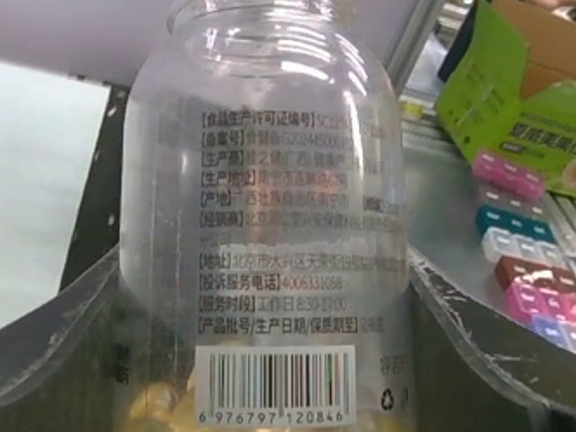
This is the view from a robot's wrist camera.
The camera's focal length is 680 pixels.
(1) Check which of the spot at (x=23, y=25) and the spot at (x=52, y=327) is farther from the camera.
Solution: the spot at (x=23, y=25)
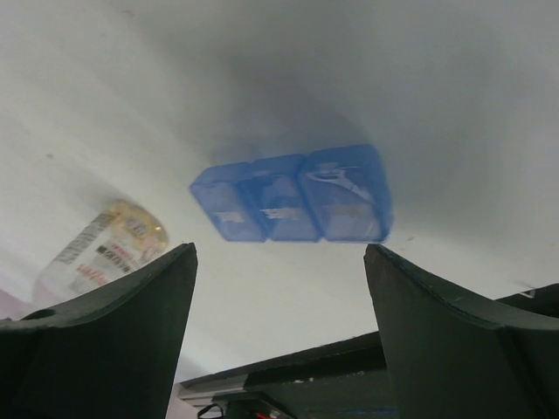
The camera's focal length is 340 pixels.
(2) Check which of the spot at (x=42, y=350) and the spot at (x=235, y=101) is farther from the camera.
Solution: the spot at (x=235, y=101)
